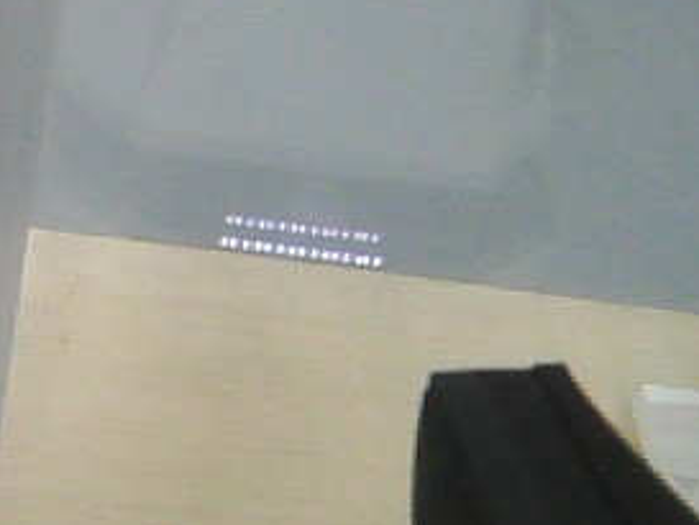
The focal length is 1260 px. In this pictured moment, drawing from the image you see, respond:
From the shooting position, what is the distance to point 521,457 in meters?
0.105

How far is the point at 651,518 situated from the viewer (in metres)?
0.098

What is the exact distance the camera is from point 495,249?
2.072 feet

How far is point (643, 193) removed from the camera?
23.24 inches

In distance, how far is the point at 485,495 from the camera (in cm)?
10.1

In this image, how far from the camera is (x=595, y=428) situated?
4.31 inches
